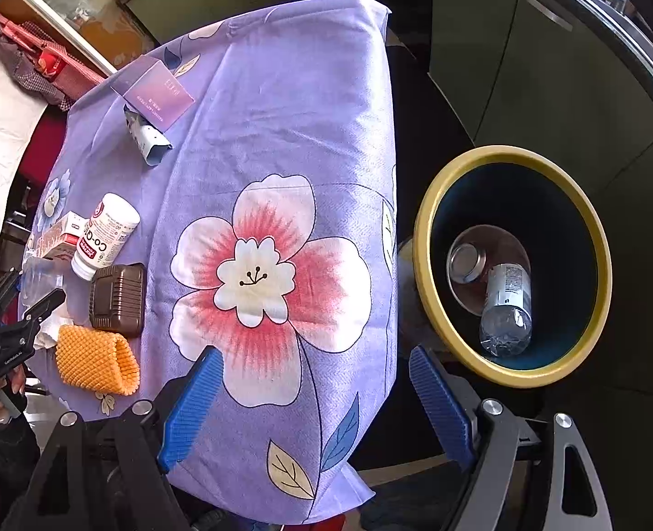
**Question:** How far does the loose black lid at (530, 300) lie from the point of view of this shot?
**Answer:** not found

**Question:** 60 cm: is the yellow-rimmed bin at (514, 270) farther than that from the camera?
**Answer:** no

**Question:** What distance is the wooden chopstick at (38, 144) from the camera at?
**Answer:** not found

